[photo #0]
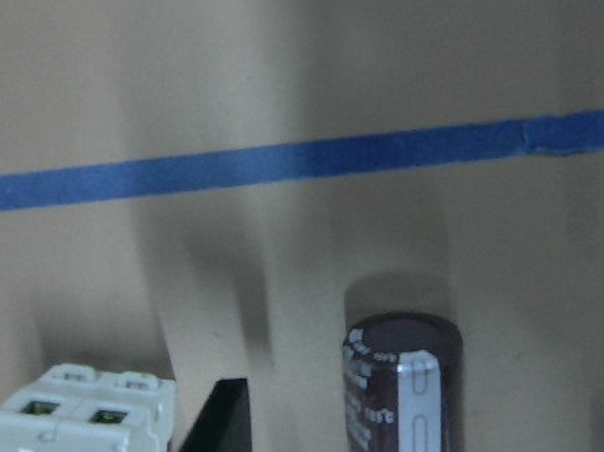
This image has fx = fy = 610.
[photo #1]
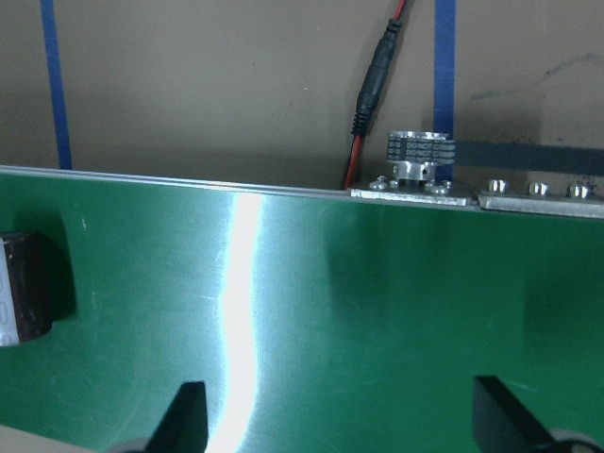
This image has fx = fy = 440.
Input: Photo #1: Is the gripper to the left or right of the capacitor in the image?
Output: right
